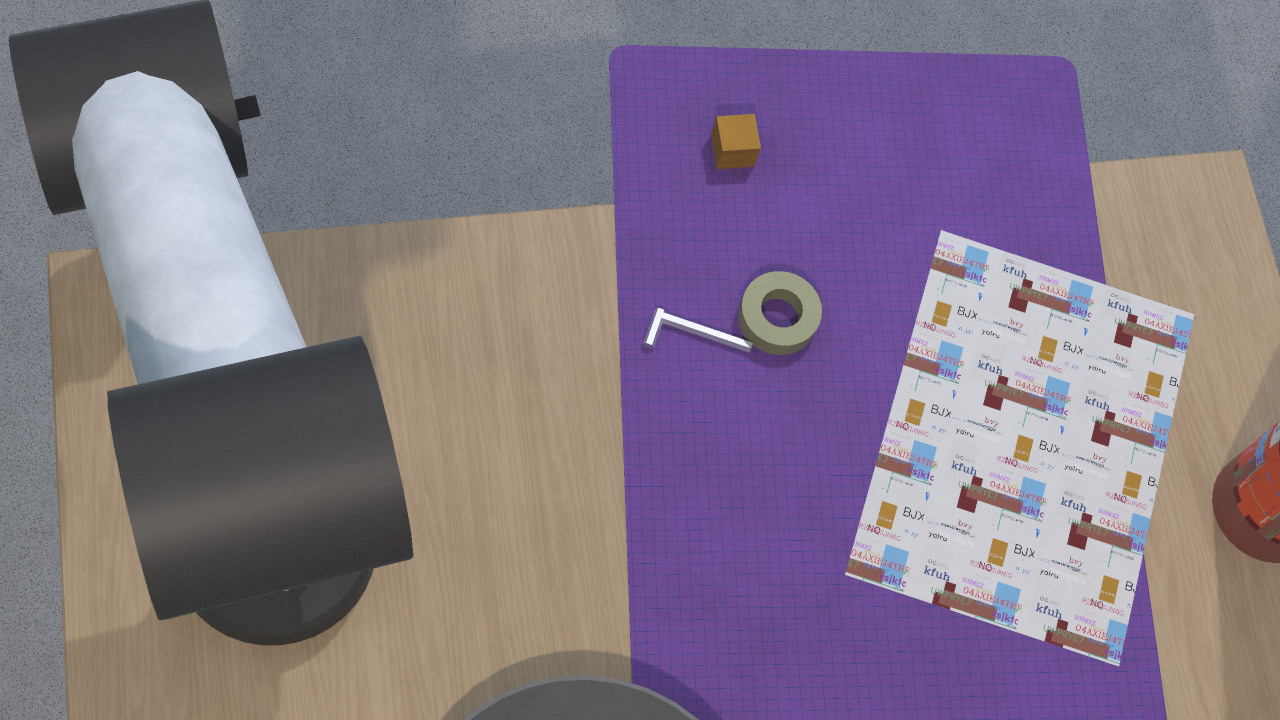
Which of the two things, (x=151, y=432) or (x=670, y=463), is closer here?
(x=151, y=432)

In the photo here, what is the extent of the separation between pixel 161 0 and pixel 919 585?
4.168 feet

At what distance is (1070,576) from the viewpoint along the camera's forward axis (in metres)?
1.42

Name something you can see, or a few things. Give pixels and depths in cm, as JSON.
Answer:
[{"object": "hex key", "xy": [691, 328], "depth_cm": 145.7}]

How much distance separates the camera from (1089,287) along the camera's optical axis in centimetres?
151.6

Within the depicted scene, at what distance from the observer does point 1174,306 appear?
152.0cm

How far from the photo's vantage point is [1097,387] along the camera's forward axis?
4.871ft

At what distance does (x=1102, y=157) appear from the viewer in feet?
7.56

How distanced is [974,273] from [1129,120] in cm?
91.1

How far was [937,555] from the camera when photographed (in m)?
1.42

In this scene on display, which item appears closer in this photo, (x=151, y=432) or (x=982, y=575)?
(x=151, y=432)

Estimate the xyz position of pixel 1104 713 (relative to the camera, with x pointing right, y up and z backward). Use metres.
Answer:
(0.335, -0.255, -1.388)

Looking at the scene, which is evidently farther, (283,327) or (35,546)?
(35,546)

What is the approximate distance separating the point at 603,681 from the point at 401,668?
0.478 feet

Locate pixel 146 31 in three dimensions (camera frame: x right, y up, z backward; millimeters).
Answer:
(-287, 191, -1119)

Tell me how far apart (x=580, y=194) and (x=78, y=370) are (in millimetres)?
900

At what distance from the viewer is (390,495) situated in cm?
85.4

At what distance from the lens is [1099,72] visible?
2350mm
